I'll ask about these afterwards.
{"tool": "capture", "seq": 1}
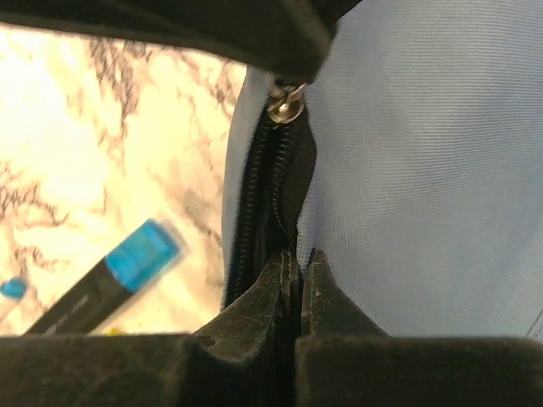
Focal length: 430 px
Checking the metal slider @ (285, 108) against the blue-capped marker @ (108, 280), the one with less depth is the metal slider.
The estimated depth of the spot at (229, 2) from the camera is 3.5 inches.
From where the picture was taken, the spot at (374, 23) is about 6.6 inches away.
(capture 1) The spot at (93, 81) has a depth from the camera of 11.2 inches.
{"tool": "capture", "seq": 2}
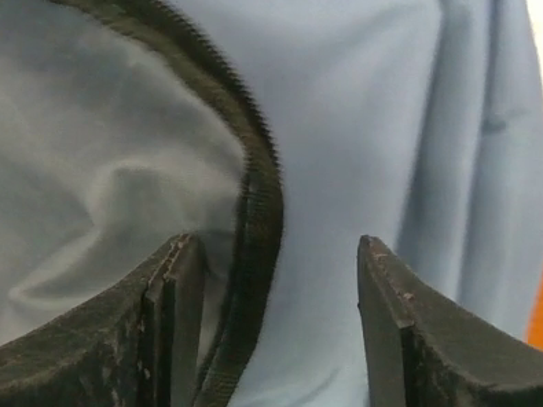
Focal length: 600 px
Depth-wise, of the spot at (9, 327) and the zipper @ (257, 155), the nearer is the zipper @ (257, 155).
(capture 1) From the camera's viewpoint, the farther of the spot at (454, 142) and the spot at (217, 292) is the spot at (217, 292).
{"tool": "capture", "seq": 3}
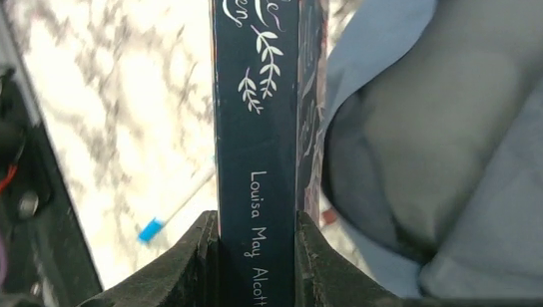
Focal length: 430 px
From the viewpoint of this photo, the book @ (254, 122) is 4.3 inches away.
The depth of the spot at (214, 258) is 4.4 inches.
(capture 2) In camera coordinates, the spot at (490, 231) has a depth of 8.3 inches.
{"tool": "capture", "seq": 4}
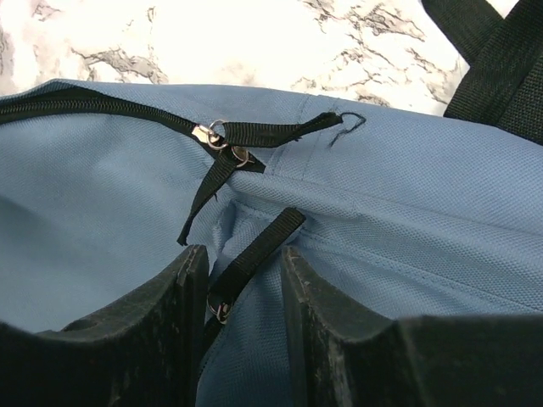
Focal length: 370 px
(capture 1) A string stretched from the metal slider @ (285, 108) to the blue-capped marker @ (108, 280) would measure 7.0 inches.
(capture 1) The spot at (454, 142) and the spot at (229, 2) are 4.9 inches apart.
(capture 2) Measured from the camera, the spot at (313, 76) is 8.2 inches away.
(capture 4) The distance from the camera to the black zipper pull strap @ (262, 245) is 6.0 inches.
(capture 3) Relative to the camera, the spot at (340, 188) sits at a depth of 13.0 inches.
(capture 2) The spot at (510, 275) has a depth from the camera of 8.2 inches.
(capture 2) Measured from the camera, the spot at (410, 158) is 8.3 inches away.
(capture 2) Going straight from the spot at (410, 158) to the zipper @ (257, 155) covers 2.2 inches.
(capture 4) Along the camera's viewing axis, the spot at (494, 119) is 7.9 inches out.
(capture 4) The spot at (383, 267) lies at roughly 6.0 inches from the camera.
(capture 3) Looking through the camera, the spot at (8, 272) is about 20.2 inches away.
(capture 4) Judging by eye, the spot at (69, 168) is 7.2 inches from the camera.
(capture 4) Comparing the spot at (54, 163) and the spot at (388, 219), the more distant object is the spot at (54, 163).
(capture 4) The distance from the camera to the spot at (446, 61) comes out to 9.0 inches.
